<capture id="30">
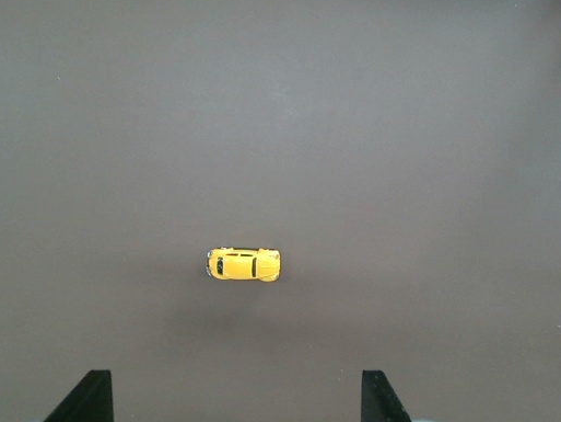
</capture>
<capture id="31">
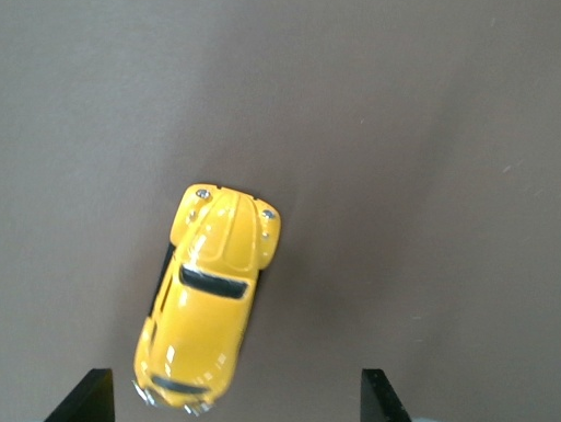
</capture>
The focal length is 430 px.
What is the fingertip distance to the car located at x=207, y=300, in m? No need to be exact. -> The Euclidean distance from the gripper fingertips to the car located at x=207, y=300 is 0.03 metres.
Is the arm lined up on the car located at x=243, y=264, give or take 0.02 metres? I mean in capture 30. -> No
